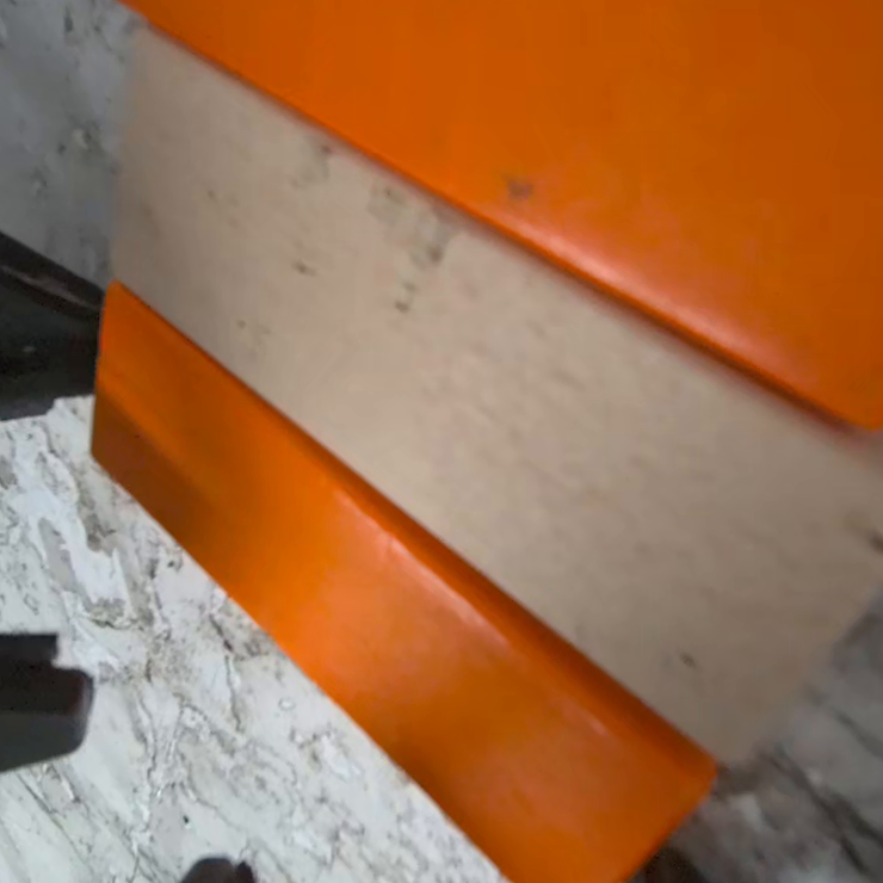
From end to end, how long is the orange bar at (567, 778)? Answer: 8.4 centimeters
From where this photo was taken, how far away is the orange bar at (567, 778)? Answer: 7.7 centimeters
